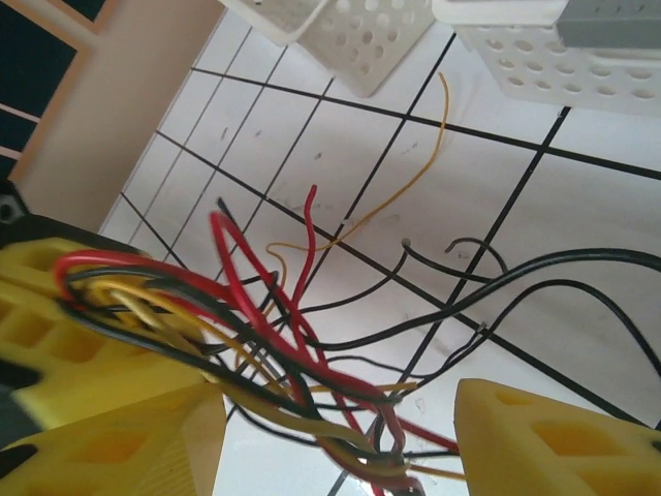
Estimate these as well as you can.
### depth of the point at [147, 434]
6.9 centimetres from the camera.

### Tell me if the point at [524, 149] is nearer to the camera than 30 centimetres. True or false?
true

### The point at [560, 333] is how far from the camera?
Around 18.4 centimetres.

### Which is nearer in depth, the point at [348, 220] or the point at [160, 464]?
I'd say the point at [160, 464].

